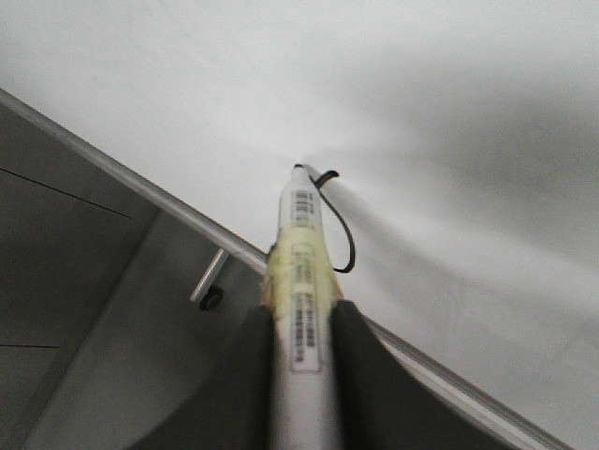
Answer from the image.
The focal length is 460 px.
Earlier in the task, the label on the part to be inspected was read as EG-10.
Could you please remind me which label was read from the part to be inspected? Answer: The label was read as EG-10.
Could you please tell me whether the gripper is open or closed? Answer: It isn't possible to tell, because no gripper jaws can be made out clearly.
Estimate how far the point @ (298, 281) lies from the spot at (110, 314) in the physical scene. In cm, please. Just the number. Answer: 142.4
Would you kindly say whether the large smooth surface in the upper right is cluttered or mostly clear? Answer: It is mostly clear.
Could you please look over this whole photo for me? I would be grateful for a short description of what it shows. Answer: A long, pale, tapered object with printed labels points up from the bottom of the photo across a smooth white surface with a metallic edge. A thin, dark, curved cord is next to its tip, and a yellowish section is visible around its middle. Beyond the edge on the left is a darker grey area with a short metal post ending in a black part.
